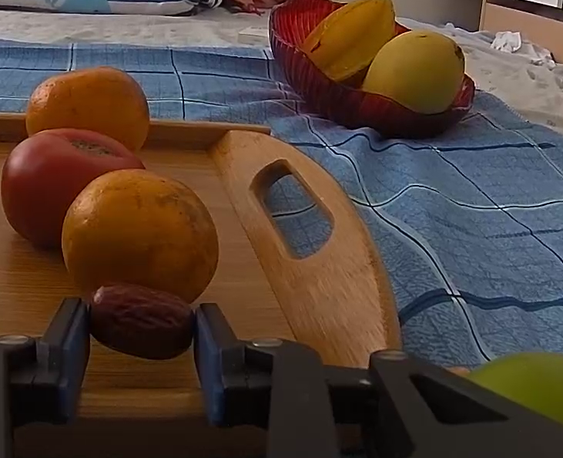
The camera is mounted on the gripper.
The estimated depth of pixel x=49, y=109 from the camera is 0.26 metres.
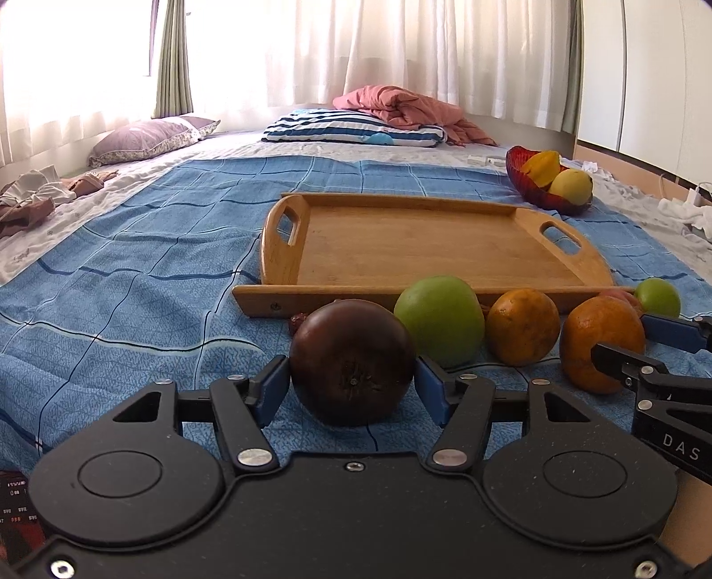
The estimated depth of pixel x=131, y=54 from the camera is 1.07 metres.
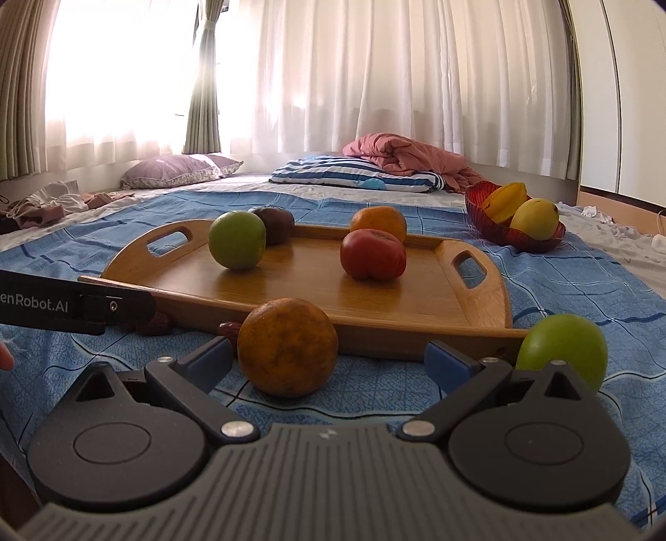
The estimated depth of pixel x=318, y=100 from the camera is 1.62 metres.
